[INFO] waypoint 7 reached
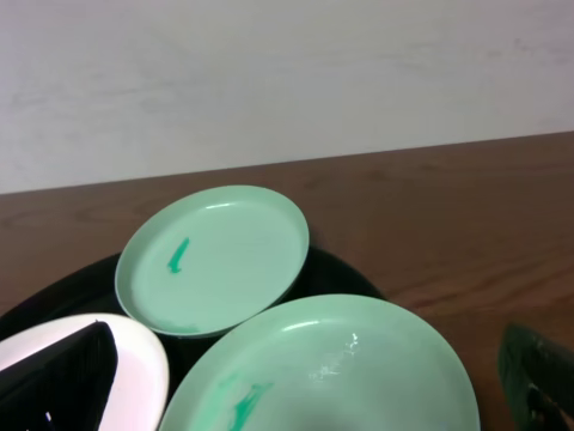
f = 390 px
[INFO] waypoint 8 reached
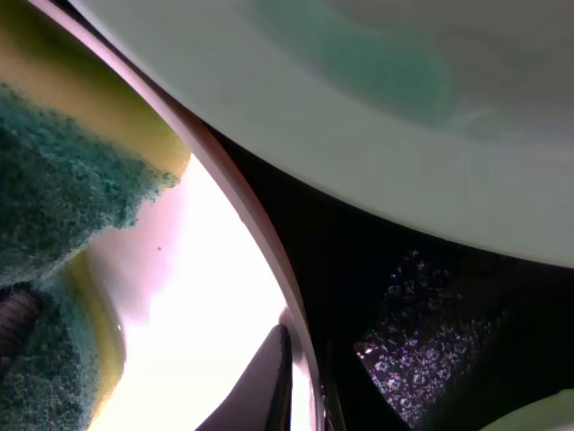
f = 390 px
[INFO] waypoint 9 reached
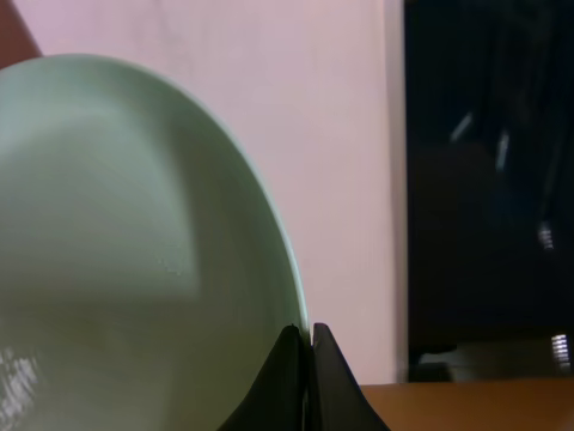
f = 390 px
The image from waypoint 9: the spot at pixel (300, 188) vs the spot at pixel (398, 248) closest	the spot at pixel (300, 188)
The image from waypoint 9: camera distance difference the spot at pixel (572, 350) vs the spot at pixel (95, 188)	61.4 cm
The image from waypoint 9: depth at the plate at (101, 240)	14.2 cm
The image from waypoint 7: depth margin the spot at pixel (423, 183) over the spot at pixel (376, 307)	21.9 cm
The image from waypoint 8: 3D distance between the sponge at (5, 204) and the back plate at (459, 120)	9.0 cm
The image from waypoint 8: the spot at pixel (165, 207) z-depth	9.1 cm
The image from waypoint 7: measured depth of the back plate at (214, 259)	39.0 cm
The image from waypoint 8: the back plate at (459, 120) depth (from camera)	6.5 cm
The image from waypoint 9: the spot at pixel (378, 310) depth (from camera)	63.9 cm
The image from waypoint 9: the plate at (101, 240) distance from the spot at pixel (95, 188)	1.9 cm
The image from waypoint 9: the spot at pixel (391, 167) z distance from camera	47.2 cm
